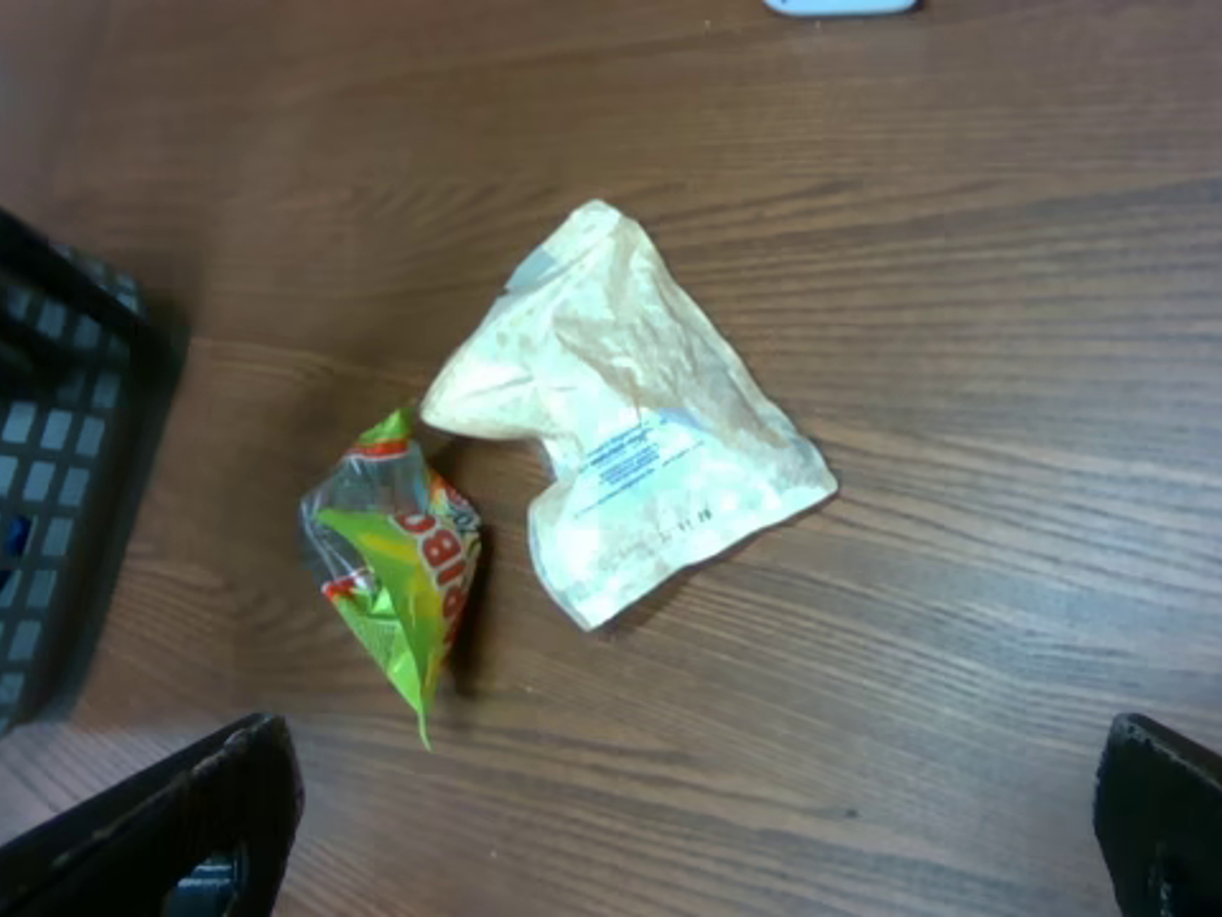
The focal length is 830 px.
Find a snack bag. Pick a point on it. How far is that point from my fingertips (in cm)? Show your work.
Where the fingertips would meet: pixel (690, 757), depth ≈ 9.5 cm
Snack bag: pixel (390, 526), depth ≈ 40.4 cm
Ahead = object depth - fingertip depth = 40.4 - 9.5 = 30.9 cm
Right of the fingertips ≈ -14.7 cm
Down from the fingertips ≈ 0.0 cm
Distance = √(ahead² + right² + down²) = √(30.9² + (-14.7)² + 0.0²) = 34.2 cm
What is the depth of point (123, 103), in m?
0.78
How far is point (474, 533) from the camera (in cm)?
44.1
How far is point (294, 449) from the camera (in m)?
0.55
